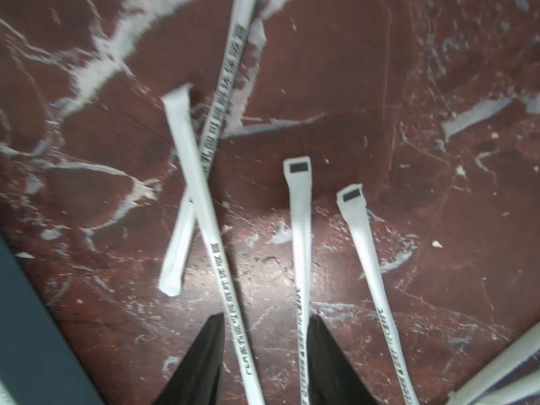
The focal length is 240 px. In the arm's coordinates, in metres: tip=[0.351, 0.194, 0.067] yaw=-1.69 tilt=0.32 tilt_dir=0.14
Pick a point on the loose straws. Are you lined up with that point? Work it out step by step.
Loose straws: at (301, 239)
Spot straight below the gripper: (272, 264)
Error right in the picture: about 0.016 m
Error up in the picture: about 0.017 m
Picture right, in the arm's axes = (cos(yaw), sin(yaw)) = (cos(-1.69), sin(-1.69)) = (-0.119, -0.993)
Picture up, in the arm's axes = (-sin(yaw), cos(yaw)) = (0.993, -0.119)
Move = error right * picture right + error up * picture up = 0.016 * (-0.119, -0.993) + 0.017 * (0.993, -0.119) = (0.015, -0.018) m
Target = tip + move = (0.351, 0.194) + (0.015, -0.018) = (0.366, 0.176) m
Distance to move = sqrt(0.015^2 + (-0.018)^2) = 0.023 m
Lined up (within 0.02 m)? 0.023 >= 0.02, so no
